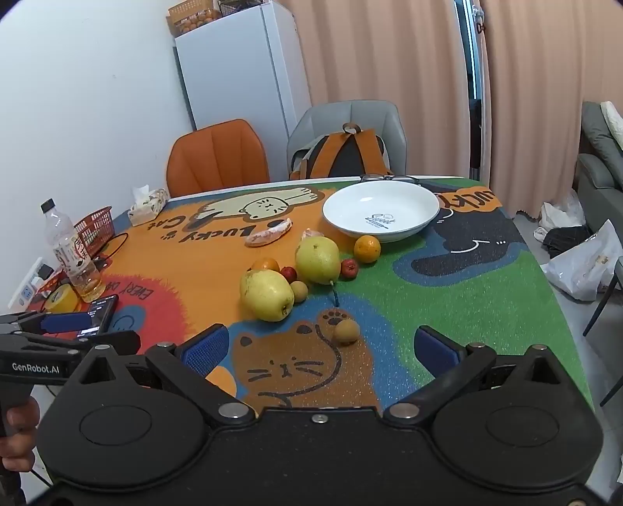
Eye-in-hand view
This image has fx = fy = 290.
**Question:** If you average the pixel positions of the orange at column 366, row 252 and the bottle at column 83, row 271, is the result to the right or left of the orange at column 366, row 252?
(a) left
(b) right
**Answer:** a

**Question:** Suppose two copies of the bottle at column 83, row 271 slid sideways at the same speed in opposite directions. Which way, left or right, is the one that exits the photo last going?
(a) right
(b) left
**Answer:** a

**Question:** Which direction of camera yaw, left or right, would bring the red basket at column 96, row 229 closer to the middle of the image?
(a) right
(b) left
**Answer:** b

